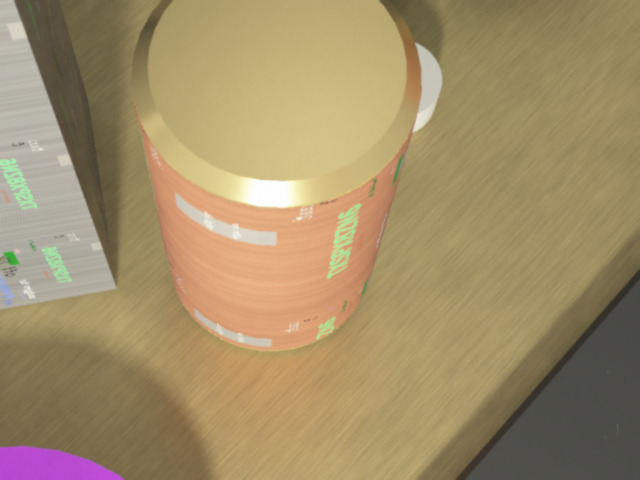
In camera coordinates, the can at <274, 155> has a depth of 9.4 inches.
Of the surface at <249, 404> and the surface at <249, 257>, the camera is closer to the surface at <249, 257>.
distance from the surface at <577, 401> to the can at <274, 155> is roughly 5.8 inches
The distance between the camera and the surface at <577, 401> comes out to 13.2 inches.
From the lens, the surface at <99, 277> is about 13.4 inches away.
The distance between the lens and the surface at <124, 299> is 13.9 inches.
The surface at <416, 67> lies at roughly 9.9 inches from the camera.
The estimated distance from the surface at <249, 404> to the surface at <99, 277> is 2.4 inches.
